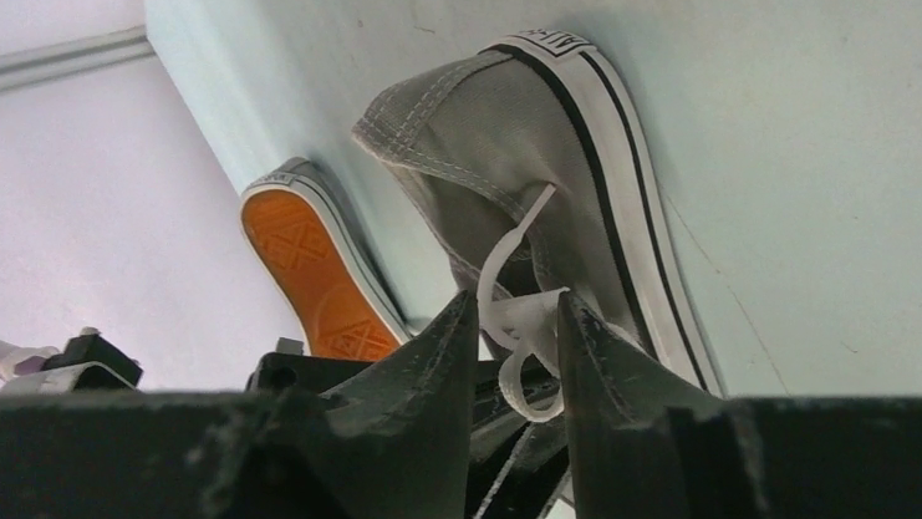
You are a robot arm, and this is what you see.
Q1. Along the approach axis only, how far from the fingertips to the shoe at pixel (295, 230) (inches)? Tell me briefly.
A1. The shoe at pixel (295, 230) is 6.3 inches ahead.

Q2. left or right of the gripper, the shoe at pixel (295, 230)? Tell me briefly.
A2. Confirmed: left.

